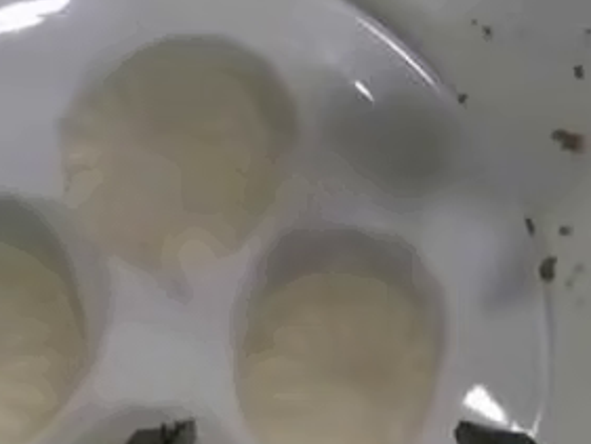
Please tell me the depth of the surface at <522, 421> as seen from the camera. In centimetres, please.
around 28.3 cm
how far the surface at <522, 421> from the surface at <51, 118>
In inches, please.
around 8.9 in
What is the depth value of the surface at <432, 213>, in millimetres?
around 279 mm
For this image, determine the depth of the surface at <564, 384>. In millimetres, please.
around 300 mm
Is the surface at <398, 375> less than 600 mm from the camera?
yes
